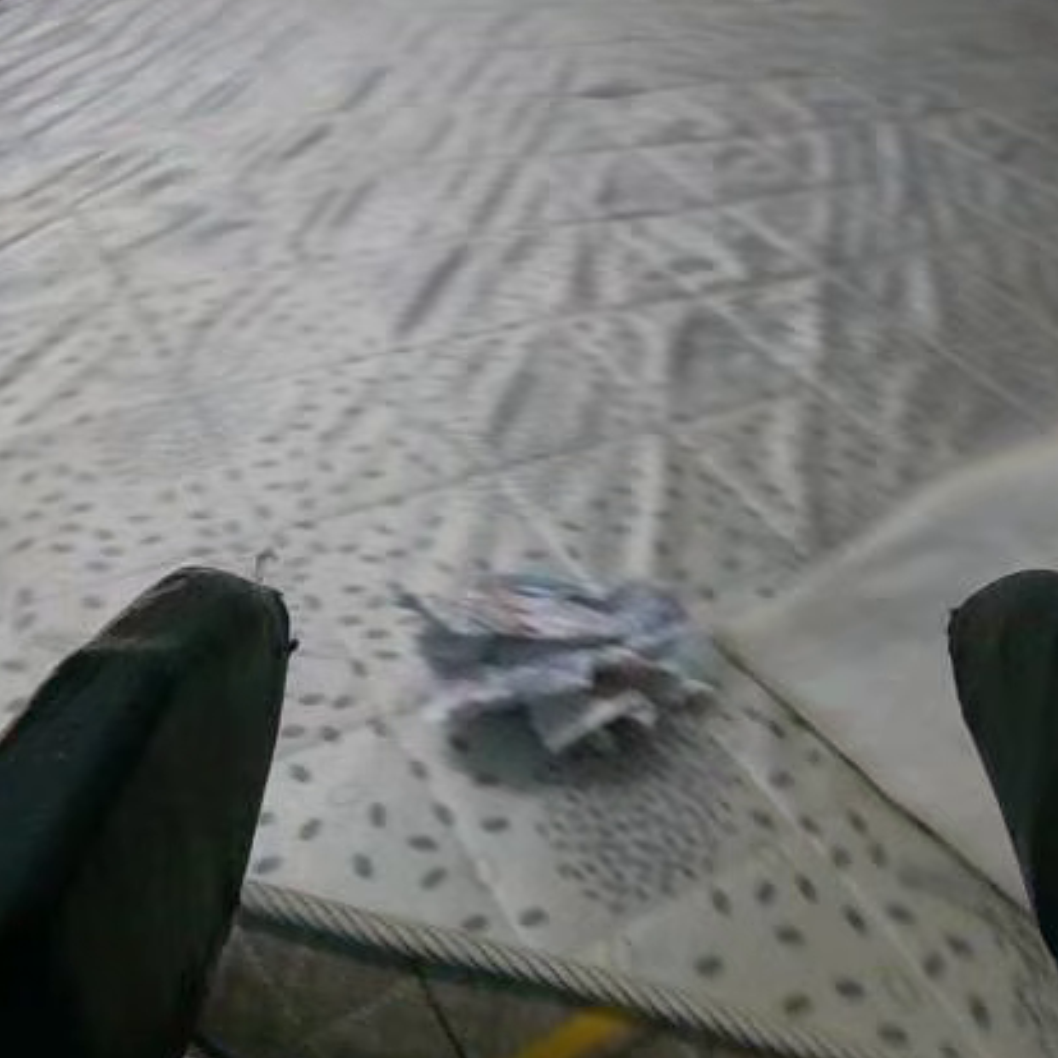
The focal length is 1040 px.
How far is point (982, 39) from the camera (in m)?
1.02
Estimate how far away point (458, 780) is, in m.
0.33
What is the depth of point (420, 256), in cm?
57.5
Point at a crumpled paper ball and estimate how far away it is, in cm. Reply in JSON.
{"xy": [555, 660], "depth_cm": 34.0}
